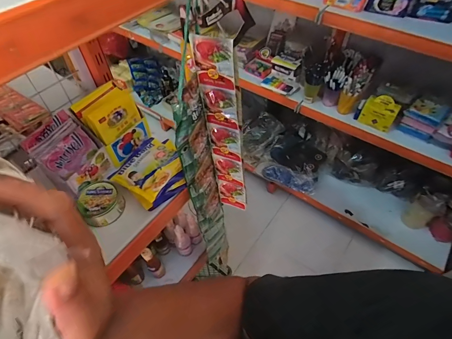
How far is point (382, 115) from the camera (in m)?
1.084
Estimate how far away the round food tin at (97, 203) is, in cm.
53.8
